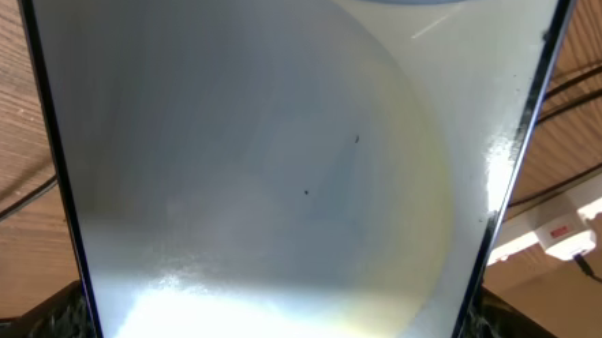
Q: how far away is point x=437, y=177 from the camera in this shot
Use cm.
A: About 7.3 centimetres.
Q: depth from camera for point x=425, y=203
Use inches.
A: Roughly 3.0 inches from the viewpoint.
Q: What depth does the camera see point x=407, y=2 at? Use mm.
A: About 60 millimetres from the camera.
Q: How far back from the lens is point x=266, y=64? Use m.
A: Approximately 0.063 metres.
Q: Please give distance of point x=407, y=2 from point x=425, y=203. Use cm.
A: My estimate is 3.3 centimetres.
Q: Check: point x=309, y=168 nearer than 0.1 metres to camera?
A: Yes.
